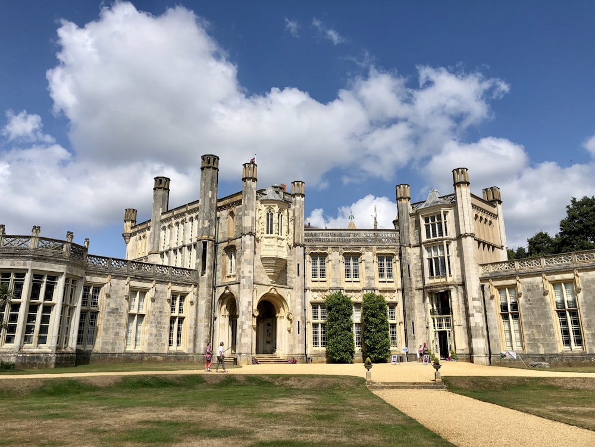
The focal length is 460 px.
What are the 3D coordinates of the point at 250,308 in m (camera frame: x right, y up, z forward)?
(-3.54, -6.35, 34.78)

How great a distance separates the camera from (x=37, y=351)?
2466 centimetres

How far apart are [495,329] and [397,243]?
1026 cm

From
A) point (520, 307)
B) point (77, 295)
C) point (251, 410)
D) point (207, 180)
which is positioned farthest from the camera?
point (207, 180)

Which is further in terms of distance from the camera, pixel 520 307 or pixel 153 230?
pixel 153 230

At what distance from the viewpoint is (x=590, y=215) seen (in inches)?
1786

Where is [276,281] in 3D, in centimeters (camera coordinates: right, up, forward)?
(-170, -461, 3731)

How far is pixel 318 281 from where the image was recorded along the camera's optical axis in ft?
128

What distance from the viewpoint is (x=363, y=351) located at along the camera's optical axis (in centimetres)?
3725

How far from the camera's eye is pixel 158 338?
33.6 meters

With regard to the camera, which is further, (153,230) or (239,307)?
(153,230)

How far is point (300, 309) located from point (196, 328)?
838cm

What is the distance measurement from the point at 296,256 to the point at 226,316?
295 inches

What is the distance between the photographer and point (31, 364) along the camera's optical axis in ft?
79.7

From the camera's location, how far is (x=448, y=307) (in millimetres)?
36688

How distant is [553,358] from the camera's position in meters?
30.8

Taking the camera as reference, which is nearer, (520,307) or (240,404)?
(240,404)

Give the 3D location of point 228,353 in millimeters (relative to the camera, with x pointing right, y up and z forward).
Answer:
(-5422, -10169, 36344)

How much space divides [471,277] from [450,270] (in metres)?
2.04

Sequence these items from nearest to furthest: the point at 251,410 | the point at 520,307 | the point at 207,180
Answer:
the point at 251,410 < the point at 520,307 < the point at 207,180

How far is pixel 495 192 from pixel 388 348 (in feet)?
57.4

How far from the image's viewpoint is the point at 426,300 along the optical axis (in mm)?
37562

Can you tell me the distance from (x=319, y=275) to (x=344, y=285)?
7.41ft
